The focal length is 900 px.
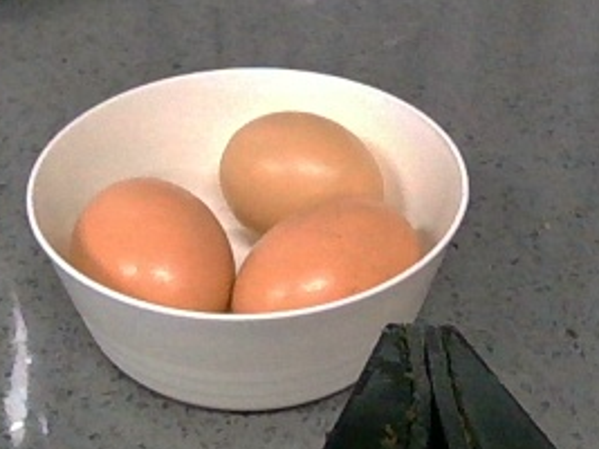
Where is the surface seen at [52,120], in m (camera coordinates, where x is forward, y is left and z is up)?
(0.361, 0.099, 0.042)

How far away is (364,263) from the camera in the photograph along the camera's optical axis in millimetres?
221

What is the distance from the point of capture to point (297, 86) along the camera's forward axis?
0.288 meters

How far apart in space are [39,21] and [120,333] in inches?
10.57

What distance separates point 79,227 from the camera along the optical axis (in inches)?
9.50

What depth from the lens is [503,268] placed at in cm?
28.5

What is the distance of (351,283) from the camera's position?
21.8 cm

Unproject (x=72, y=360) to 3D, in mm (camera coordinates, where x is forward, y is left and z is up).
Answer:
(253, 63, -37)

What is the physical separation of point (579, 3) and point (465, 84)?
12.0 cm

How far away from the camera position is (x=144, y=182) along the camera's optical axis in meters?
0.248

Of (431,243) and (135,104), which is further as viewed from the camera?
(135,104)

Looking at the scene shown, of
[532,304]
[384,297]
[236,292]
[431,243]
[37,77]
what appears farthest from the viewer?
[37,77]

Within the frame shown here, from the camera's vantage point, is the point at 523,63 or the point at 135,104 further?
the point at 523,63

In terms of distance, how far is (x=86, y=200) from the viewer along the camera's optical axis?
0.846ft

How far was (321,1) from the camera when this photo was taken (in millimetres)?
464

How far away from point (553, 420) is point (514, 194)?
105mm

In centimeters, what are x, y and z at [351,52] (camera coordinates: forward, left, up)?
(41.3, -2.4, 8.1)

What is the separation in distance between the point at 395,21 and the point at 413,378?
1.224ft

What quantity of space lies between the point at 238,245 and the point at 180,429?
67mm

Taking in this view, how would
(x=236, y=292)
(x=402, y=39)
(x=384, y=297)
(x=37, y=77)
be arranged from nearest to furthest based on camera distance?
(x=384, y=297) → (x=236, y=292) → (x=37, y=77) → (x=402, y=39)

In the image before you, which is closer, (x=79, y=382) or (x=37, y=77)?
(x=79, y=382)

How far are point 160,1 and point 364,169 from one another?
238 mm

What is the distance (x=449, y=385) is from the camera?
88 millimetres
